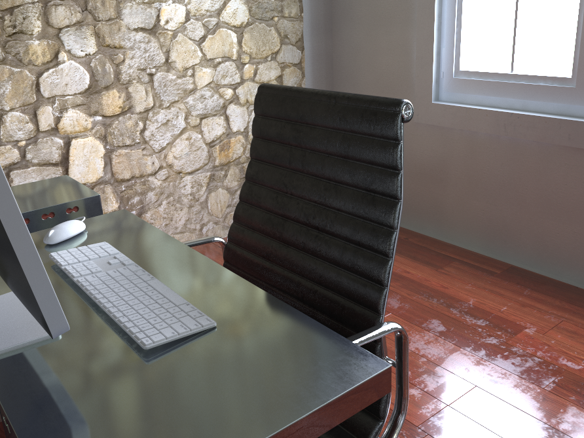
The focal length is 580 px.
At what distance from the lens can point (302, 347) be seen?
0.82 m

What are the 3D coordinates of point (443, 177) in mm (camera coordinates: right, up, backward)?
(770, 214, -2949)

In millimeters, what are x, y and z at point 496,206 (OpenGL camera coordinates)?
(967, 59, -2748)

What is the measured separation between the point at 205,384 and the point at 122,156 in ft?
6.90

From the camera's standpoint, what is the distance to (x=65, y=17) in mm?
2358

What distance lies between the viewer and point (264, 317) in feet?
2.96

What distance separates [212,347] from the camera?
829mm

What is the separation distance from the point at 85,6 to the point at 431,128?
5.63 feet

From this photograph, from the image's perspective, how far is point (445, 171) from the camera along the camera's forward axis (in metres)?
2.93

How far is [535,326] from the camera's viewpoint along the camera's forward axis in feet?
7.20

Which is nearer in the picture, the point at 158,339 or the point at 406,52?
the point at 158,339

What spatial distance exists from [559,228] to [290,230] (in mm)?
1751

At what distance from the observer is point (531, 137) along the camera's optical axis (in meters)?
2.51

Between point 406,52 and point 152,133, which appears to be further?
point 406,52

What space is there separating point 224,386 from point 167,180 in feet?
7.26

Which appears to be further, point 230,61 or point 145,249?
point 230,61

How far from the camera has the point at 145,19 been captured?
2.58 metres

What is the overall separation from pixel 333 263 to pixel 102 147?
70.8 inches

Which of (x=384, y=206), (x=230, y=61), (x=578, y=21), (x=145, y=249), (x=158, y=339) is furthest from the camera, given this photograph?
(x=230, y=61)

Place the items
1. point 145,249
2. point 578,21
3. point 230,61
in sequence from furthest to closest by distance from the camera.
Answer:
point 230,61
point 578,21
point 145,249

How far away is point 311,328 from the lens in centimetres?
86

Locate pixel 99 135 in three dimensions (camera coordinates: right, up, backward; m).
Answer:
(-0.86, 0.37, -2.59)

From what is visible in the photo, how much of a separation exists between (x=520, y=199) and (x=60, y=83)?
208 centimetres
